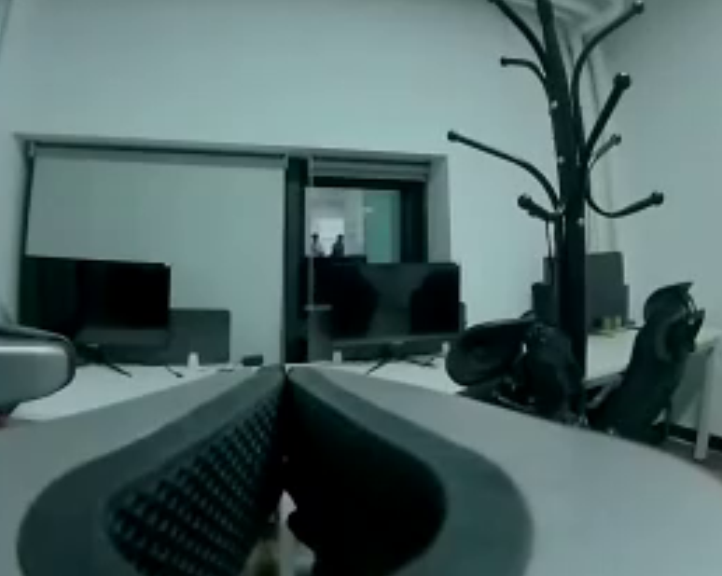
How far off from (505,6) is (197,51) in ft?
5.763

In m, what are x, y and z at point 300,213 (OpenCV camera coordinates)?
(-0.324, -0.395, 2.272)

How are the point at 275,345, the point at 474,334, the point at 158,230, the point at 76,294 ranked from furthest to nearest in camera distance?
1. the point at 275,345
2. the point at 158,230
3. the point at 76,294
4. the point at 474,334

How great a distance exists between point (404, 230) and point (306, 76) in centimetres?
108.7

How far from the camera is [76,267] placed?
5.086ft

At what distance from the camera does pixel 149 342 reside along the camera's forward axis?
1724 millimetres

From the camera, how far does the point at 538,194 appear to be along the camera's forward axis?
2.568 metres

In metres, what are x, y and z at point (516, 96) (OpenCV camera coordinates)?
(1.031, -1.154, 2.469)

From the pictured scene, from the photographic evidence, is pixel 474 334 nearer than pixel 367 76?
Yes

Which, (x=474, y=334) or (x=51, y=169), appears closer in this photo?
(x=474, y=334)

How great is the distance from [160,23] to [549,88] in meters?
1.945

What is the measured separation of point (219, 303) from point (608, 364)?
6.144 feet

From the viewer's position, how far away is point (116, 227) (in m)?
1.833

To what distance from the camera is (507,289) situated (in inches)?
99.62

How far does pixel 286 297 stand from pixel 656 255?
7.792 ft

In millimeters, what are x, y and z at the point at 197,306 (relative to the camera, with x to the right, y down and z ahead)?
(-797, 117, 2035)

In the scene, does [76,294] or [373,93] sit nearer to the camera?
[76,294]

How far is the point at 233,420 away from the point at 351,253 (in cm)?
237.2

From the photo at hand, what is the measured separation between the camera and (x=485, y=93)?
7.814 feet

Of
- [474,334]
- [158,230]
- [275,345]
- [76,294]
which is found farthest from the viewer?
[275,345]

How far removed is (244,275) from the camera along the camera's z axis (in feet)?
6.907

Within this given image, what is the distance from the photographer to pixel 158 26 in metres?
1.667

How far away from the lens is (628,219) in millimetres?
2738
